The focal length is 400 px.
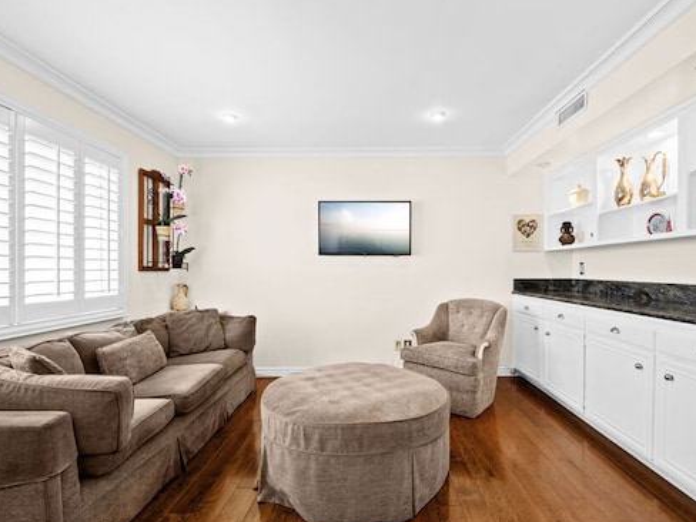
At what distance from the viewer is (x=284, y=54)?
2593 millimetres

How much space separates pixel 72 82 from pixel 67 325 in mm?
1745

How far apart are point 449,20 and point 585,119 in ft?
4.40

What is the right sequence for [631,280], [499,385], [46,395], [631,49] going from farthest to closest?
[499,385] > [631,280] > [631,49] > [46,395]

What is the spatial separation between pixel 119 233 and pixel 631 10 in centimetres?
396

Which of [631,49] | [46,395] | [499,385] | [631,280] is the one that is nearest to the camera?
[46,395]

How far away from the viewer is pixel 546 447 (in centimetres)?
265

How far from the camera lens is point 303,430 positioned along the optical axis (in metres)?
1.93

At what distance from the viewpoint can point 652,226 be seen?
3.04 m

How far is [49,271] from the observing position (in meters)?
2.84

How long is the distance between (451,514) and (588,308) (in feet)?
5.92

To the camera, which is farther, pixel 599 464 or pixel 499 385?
pixel 499 385

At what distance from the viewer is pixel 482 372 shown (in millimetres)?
3198

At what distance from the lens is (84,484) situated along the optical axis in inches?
68.8

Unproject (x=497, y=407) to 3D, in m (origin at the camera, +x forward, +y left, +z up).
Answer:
(3.44, -1.33, -1.30)

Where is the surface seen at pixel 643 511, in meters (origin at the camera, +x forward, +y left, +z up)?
(1.90, -1.50, -1.27)

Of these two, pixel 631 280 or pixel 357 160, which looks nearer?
pixel 631 280

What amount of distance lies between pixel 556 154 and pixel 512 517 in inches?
120

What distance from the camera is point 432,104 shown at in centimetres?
328

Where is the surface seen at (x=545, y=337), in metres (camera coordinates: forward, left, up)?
(3.57, -1.82, -0.70)

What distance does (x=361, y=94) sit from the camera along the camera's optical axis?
3.12 m

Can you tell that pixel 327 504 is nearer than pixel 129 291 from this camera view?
Yes

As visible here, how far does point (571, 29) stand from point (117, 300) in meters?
3.88
